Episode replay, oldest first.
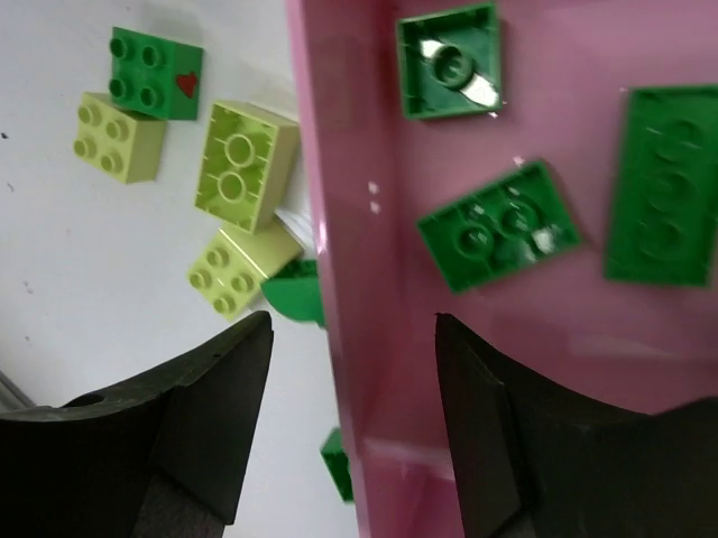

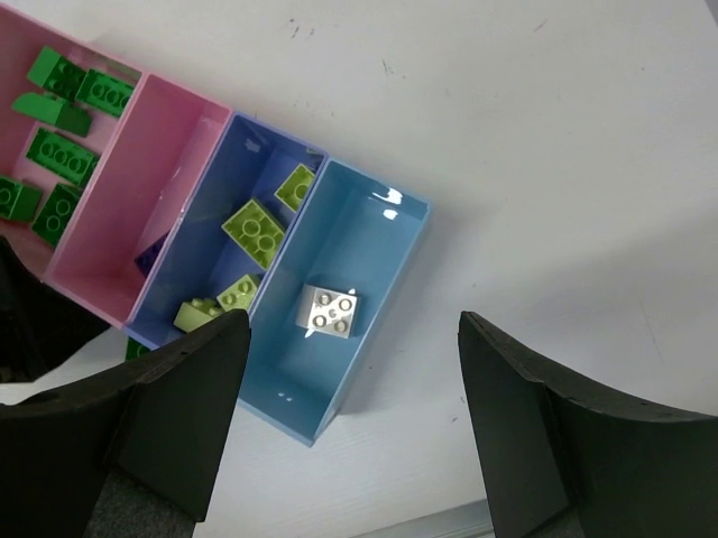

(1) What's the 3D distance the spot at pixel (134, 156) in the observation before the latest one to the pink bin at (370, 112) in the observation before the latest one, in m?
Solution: 0.123
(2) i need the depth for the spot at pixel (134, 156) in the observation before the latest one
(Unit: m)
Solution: 0.201
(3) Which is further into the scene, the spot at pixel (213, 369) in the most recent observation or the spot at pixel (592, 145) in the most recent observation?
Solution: spot at pixel (592, 145) in the most recent observation
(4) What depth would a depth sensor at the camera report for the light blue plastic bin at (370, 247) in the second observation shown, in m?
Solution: 0.339
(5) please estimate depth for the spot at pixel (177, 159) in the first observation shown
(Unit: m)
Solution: 0.213
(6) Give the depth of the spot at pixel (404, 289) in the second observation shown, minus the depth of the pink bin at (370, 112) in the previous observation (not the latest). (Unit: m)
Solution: 0.194
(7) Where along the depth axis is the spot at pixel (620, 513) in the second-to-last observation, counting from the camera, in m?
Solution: 0.045
